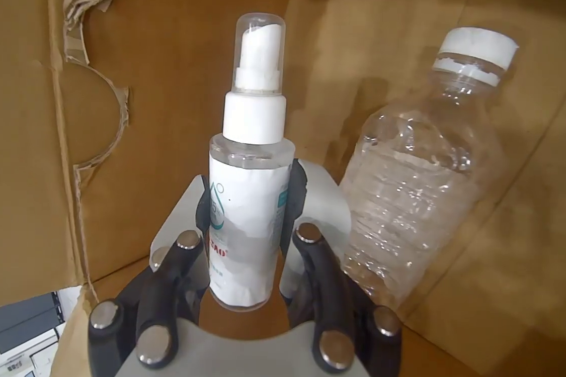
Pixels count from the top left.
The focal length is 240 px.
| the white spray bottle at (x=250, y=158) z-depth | 96 mm. |
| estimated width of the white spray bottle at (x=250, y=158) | 35 mm. |
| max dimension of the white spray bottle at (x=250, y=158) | 136 mm. |
